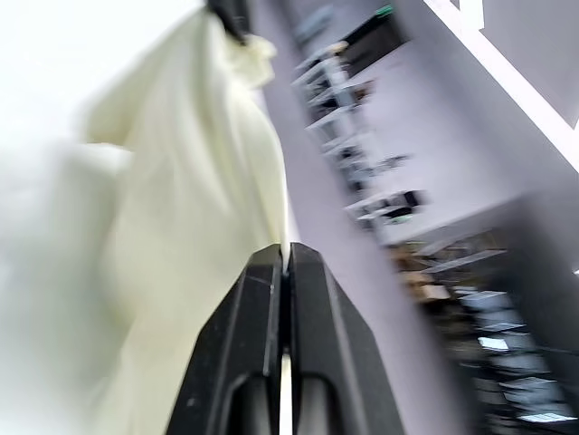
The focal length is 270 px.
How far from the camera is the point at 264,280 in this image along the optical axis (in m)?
0.070

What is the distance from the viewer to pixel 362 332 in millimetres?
61

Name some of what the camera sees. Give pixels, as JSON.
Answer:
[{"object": "shirt", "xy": [180, 207]}]

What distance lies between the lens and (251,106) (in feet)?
0.415

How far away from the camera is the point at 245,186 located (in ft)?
0.380

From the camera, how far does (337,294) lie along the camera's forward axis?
0.216 feet

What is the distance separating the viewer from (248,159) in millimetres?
116

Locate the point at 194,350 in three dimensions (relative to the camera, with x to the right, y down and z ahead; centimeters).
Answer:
(-2.0, 2.6, 6.0)

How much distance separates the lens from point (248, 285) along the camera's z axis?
6.9 cm

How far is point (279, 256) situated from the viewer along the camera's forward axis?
0.265ft
